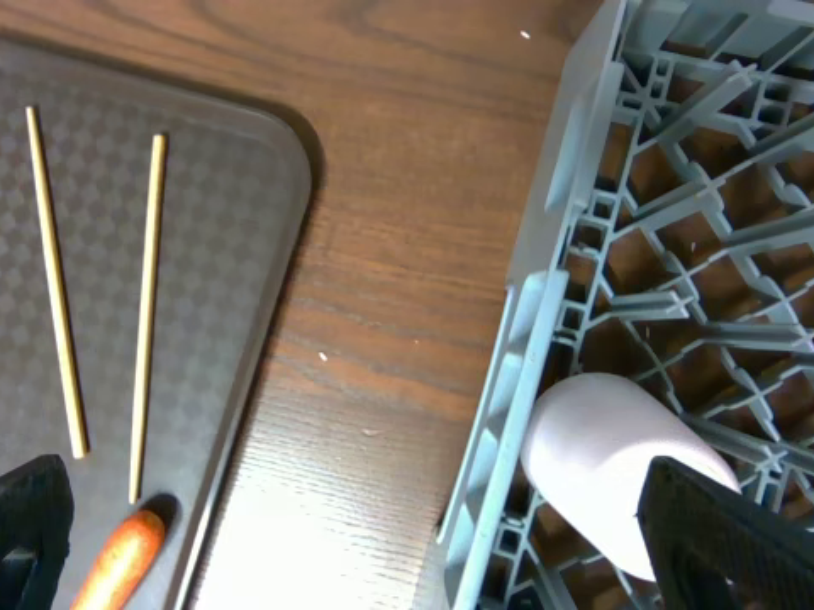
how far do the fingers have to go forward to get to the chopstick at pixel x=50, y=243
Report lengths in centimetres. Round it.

about 28 centimetres

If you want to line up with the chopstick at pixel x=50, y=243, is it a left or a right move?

left

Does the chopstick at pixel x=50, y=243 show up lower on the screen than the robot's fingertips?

no

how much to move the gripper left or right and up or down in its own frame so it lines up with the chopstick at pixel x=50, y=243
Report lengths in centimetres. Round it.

22 centimetres to the left, 5 centimetres down

